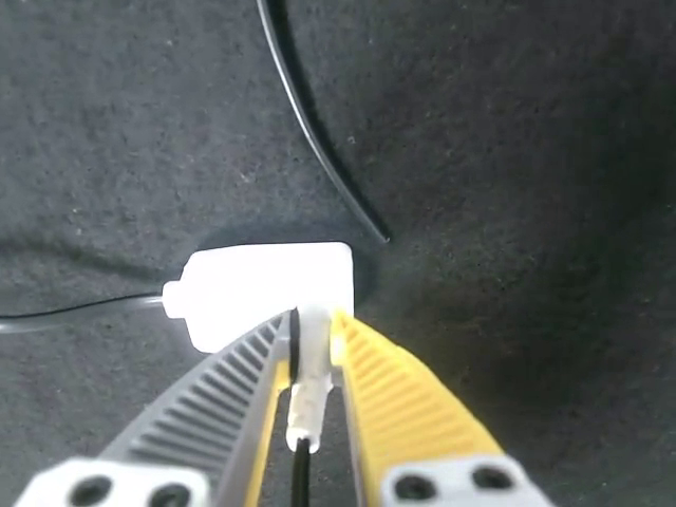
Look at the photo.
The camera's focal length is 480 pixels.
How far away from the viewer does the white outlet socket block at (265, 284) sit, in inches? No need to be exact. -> Maybe 5 in.
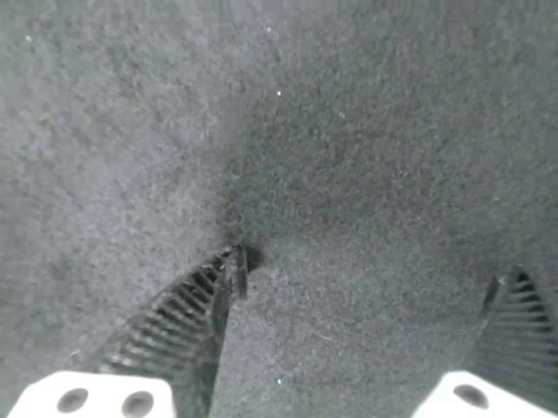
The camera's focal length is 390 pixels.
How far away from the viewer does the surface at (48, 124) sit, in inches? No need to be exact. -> Maybe 4 in.
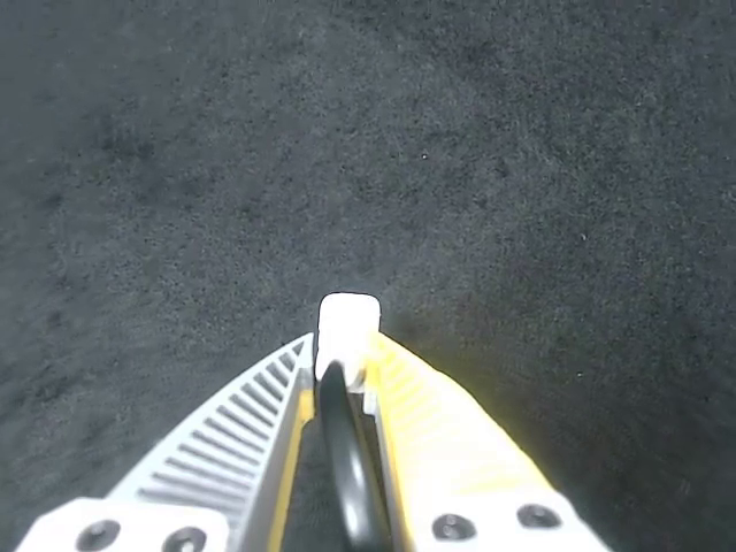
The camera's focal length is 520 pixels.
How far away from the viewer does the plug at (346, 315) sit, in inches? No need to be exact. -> Maybe 5 in.
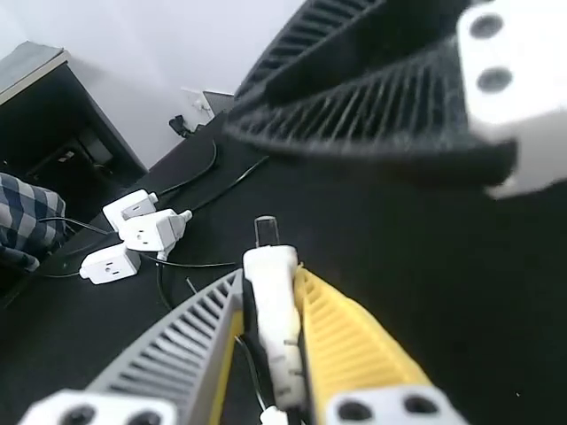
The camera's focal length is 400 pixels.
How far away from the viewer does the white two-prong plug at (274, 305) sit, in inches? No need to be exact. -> Maybe 5 in.
